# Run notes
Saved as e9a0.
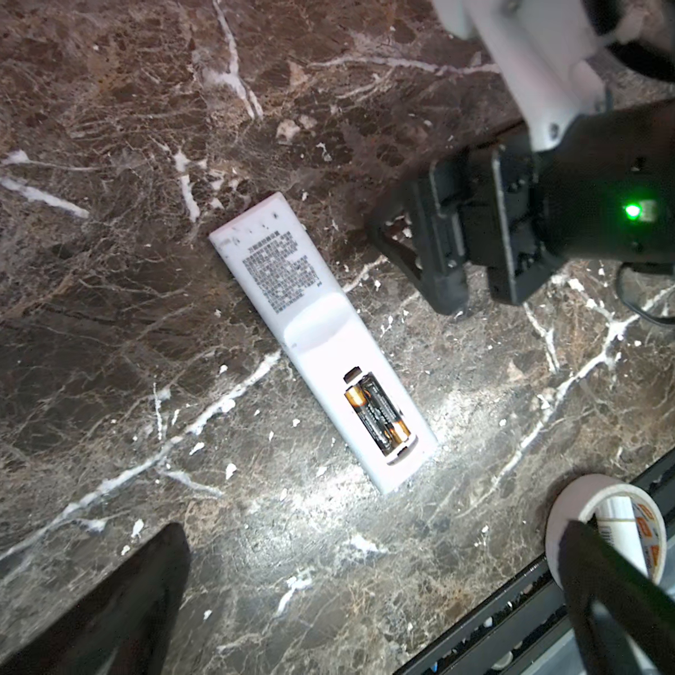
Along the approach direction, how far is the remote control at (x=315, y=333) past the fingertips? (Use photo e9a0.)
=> It's 13.9 cm.
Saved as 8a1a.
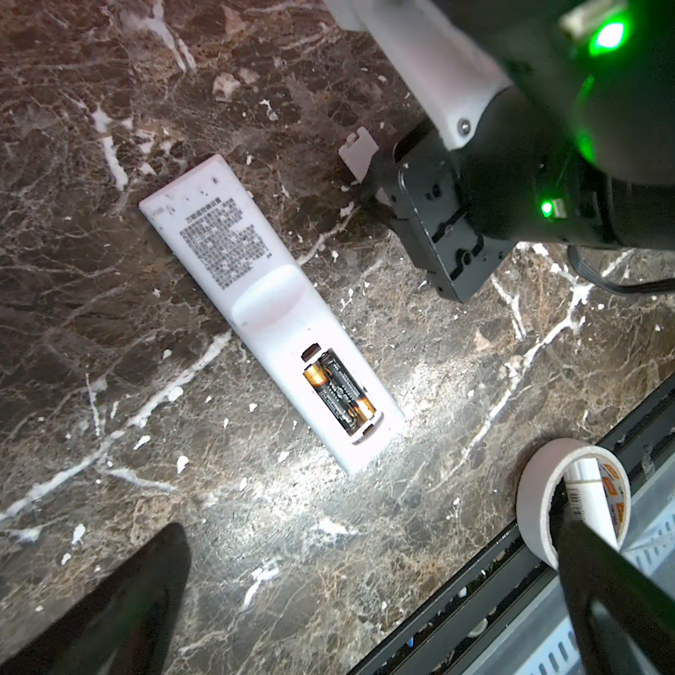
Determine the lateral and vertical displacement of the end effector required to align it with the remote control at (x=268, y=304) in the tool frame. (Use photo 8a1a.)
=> You'd go 5.4 cm to the left and 0.4 cm up.
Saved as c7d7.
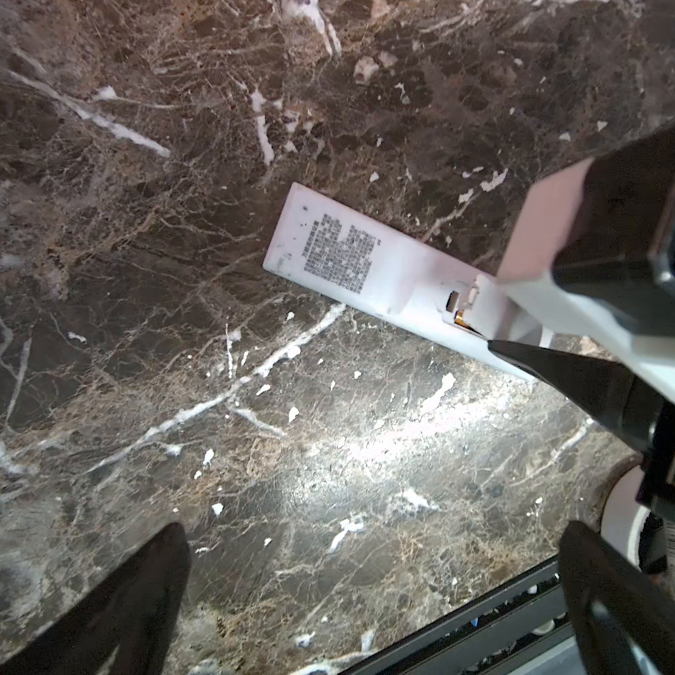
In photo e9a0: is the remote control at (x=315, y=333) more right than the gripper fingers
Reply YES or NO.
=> NO.
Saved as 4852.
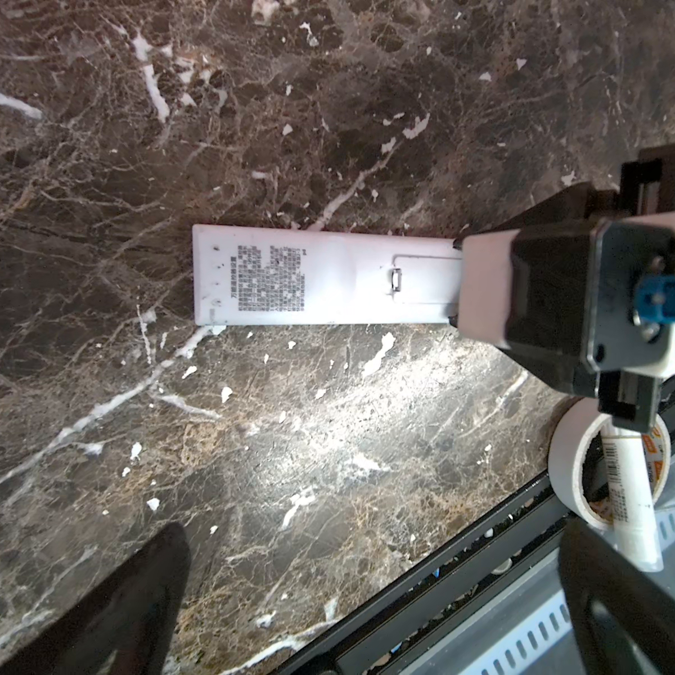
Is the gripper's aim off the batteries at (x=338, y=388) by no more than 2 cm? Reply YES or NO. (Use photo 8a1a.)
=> NO.
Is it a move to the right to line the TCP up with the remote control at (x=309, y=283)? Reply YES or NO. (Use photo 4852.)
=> NO.
